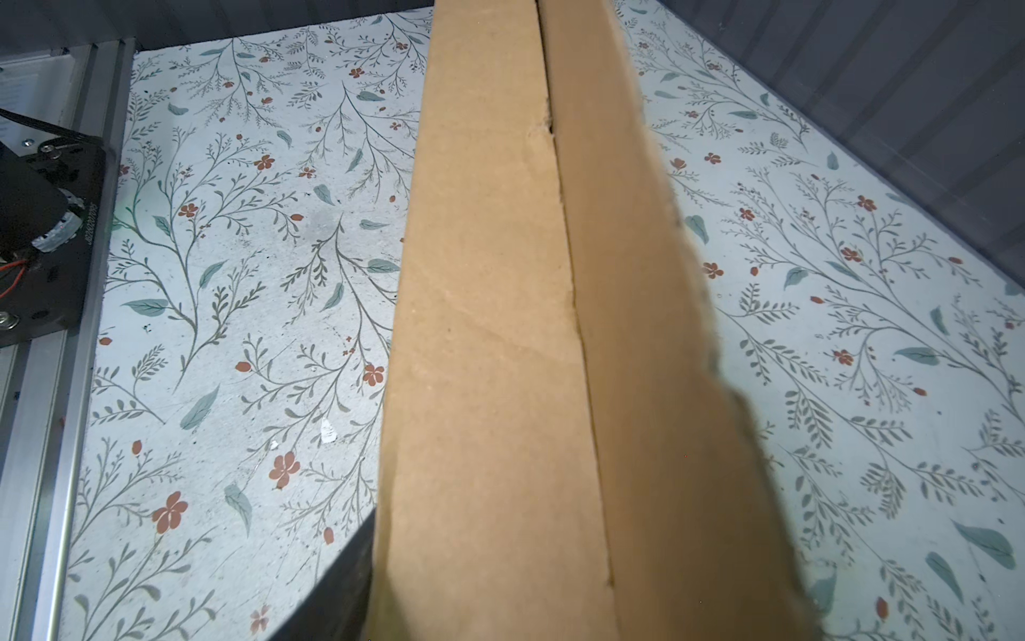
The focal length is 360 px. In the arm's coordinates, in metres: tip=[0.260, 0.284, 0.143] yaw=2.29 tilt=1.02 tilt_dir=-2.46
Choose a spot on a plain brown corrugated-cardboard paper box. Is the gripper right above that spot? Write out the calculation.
Plain brown corrugated-cardboard paper box: at (557, 528)
Going straight down, the gripper lands at: (489, 517)
Error right in the image ≈ 0.012 m
Error up in the image ≈ -0.004 m
Image right, in the arm's axes = (cos(yaw), sin(yaw)) = (cos(2.29), sin(2.29)) = (-0.659, 0.752)
Image up, in the arm's axes = (-sin(yaw), cos(yaw)) = (-0.752, -0.659)
Move = error right × image right + error up × image up = 0.012 × (-0.659, 0.752) + (-0.004) × (-0.752, -0.659) = (-0.005, 0.012) m
Goal = tip + move = (0.260, 0.284) + (-0.005, 0.012) = (0.255, 0.296) m
Length of the move = √((-0.005)² + 0.012²) = 0.013 m
Lined up (within 0.02 m)? 0.013 < 0.02, so yes
